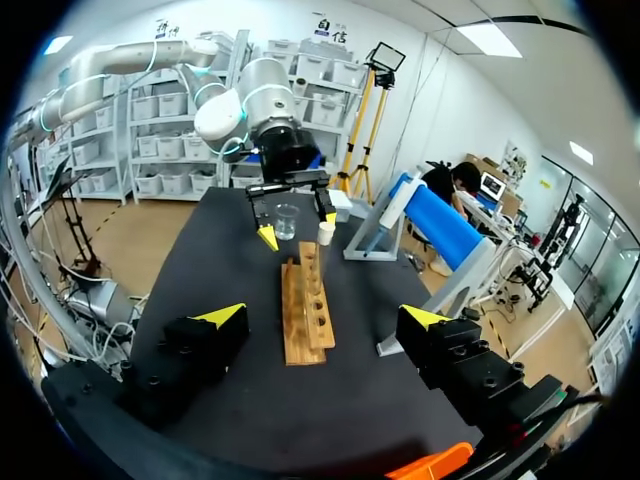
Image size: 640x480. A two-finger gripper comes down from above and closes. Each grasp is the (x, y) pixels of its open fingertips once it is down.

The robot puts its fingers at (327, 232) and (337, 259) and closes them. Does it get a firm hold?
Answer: Yes

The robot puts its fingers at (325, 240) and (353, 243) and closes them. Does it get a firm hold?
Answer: No

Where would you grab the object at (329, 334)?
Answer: [[308, 236], [337, 243]]

